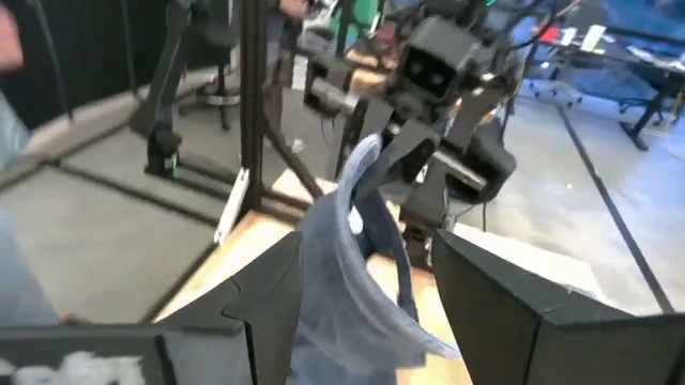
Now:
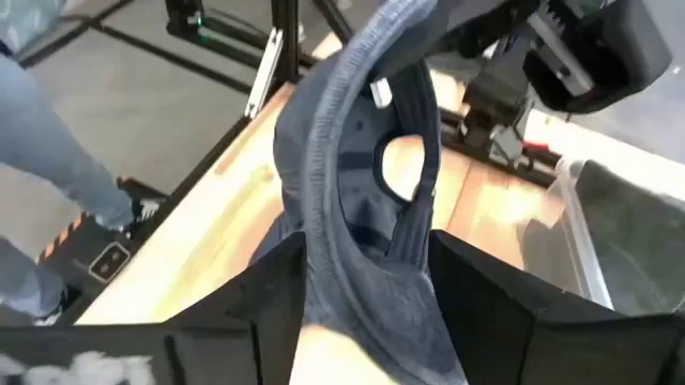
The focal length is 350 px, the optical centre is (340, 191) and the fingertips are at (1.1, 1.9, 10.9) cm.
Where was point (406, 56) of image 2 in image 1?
[364, 188]
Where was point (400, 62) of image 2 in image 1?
[361, 193]
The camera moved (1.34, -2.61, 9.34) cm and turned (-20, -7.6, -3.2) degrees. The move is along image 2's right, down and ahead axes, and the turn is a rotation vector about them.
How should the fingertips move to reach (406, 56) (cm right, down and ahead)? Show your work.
In image 1: (364, 188)
Lens distortion: too large to triangulate
Depth: about 13.9 cm
Right of the camera = (x - centre x) * depth / focal length = (406 - 340) * 13.9 / 350 = 2.6 cm
Down from the camera = (y - centre y) * depth / focal length = (56 - 191) * 13.9 / 350 = -5.4 cm
Offset = (right, down, depth) - fingertips = (2.6, -5.4, 13.9) - (1.1, 1.9, 10.9) = (1.5, -7.3, 3.0) cm
Between the fingers? no
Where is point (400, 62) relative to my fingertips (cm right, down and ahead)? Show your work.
In image 1: (361, 193)
Lens distortion: too large to triangulate
Depth: about 14.0 cm
Right of the camera = (x - centre x) * depth / focal length = (400 - 340) * 14.0 / 350 = 2.4 cm
Down from the camera = (y - centre y) * depth / focal length = (62 - 191) * 14.0 / 350 = -5.2 cm
Offset = (right, down, depth) - fingertips = (2.4, -5.2, 14.0) - (1.1, 1.9, 10.9) = (1.3, -7.1, 3.1) cm
Between the fingers? no
